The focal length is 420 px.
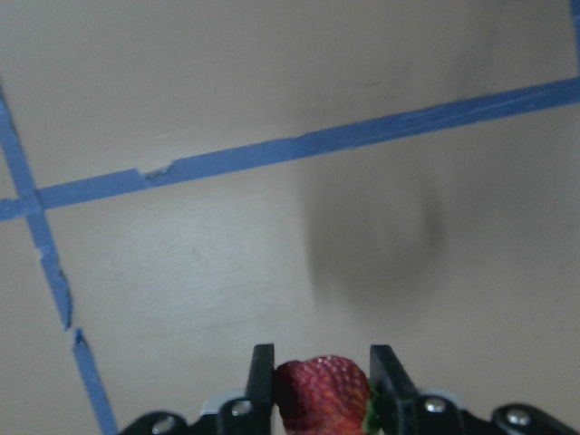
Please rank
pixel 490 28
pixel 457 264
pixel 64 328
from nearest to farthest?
pixel 490 28
pixel 457 264
pixel 64 328

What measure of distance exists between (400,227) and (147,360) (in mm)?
136

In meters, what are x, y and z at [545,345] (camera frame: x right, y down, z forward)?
(0.114, 0.057, 0.187)

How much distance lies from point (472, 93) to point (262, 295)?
0.404 ft

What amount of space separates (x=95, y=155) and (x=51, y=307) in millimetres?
79

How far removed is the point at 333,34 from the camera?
16.6 cm

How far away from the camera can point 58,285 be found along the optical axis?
19.9cm

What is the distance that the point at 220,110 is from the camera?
0.577 ft

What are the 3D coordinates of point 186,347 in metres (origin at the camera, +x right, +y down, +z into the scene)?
(-0.050, 0.062, 0.201)

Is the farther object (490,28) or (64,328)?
(64,328)

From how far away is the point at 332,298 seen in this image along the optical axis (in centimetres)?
19.0

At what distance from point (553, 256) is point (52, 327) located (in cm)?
23.3

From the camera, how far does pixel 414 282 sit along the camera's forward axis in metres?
0.19

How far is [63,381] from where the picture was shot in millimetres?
211

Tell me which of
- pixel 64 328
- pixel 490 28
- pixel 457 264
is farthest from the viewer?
pixel 64 328

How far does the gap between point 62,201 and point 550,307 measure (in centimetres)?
22.2

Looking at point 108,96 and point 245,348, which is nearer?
point 108,96

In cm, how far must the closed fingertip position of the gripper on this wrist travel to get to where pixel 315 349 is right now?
3.6

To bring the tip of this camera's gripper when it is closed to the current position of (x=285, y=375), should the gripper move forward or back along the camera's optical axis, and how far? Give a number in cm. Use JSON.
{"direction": "back", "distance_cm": 2.1}

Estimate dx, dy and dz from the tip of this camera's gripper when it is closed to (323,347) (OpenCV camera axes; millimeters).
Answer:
(3, 2, 36)

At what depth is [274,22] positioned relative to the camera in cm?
16.7

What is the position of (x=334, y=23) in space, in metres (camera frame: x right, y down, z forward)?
(0.017, -0.077, 0.165)

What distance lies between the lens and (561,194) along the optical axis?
0.17m

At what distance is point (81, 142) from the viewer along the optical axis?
18.3cm

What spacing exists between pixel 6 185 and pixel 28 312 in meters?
0.06

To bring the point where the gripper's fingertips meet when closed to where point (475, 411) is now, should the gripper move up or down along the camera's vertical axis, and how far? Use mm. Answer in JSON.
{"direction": "down", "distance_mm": 33}
